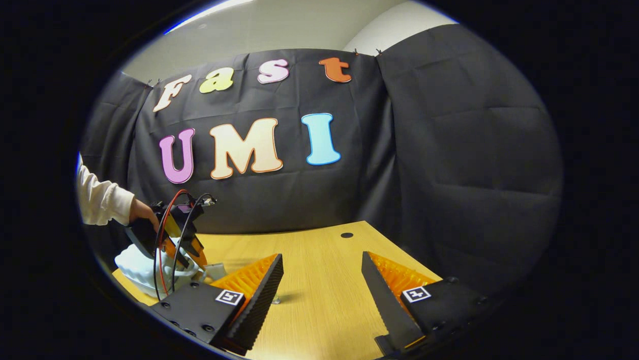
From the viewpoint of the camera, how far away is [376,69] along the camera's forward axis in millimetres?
837

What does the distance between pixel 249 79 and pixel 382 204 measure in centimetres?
116.2

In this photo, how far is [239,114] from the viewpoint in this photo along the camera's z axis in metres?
0.734

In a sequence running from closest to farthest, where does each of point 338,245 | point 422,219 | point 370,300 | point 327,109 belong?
point 370,300
point 338,245
point 422,219
point 327,109

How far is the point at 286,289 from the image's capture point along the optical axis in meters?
0.350

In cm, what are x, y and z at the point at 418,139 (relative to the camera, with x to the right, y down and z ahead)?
(50.4, -23.8, 68.9)

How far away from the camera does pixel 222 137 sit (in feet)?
2.345

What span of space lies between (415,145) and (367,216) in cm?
51.1

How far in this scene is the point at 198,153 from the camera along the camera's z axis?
67.9 centimetres

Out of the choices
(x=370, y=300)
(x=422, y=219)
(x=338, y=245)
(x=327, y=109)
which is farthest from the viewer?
(x=327, y=109)

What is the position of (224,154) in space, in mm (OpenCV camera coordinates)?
(-487, -153, 721)

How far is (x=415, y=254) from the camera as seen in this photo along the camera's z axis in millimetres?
721

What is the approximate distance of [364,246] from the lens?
1.873 feet

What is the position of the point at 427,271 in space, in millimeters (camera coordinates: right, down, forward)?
(320, 302, 324)

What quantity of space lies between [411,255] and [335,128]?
0.936 m

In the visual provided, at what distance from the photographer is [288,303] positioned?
0.289 m

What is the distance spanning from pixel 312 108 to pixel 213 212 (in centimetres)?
83.2

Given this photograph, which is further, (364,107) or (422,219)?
(364,107)

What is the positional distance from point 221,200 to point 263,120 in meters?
0.520

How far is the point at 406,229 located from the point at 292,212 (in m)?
0.666

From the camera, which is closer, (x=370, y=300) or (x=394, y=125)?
(x=370, y=300)

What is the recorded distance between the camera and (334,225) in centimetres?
83.8

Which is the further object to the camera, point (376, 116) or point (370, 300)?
point (376, 116)
